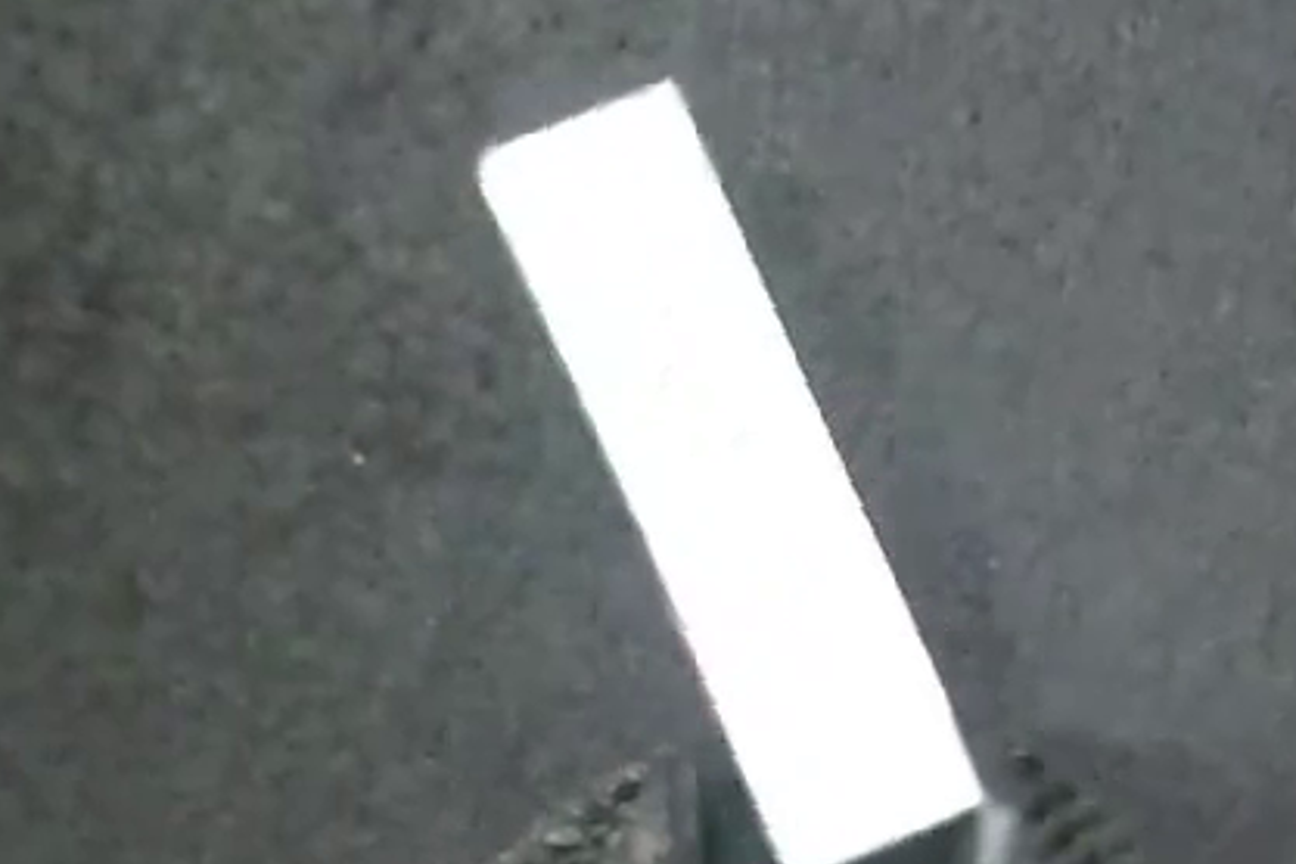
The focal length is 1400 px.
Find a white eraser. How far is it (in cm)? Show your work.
Position in the image: (722, 477)
Edge pixels: (570, 118), (890, 843)
Size in pixels = √((890 − 570)² + (843 − 118)²) = 792 px
Physical size ≈ 7.5 cm
Depth = focal length × physical size / size in pixels = 1400 × 7.5 / 792 = 13.3 cm
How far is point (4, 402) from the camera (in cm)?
13.2
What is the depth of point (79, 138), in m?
0.133
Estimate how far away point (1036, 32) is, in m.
0.141
